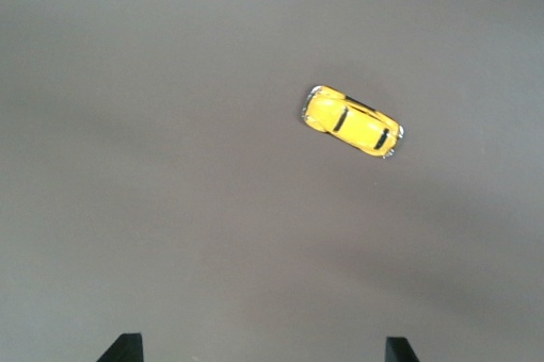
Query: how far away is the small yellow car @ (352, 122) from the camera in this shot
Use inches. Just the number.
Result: 17.3
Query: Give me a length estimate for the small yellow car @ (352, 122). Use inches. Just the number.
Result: 4.4
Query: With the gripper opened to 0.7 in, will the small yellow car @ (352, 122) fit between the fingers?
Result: No
